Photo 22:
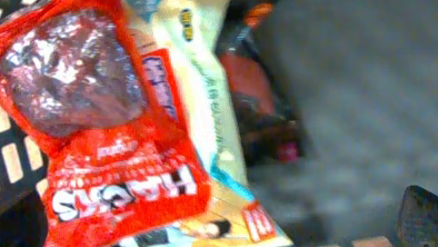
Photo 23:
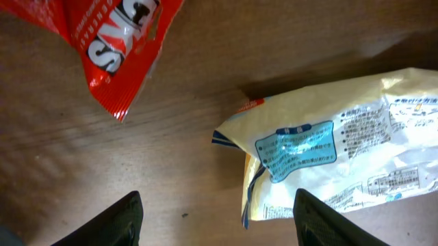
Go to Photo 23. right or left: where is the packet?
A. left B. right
B
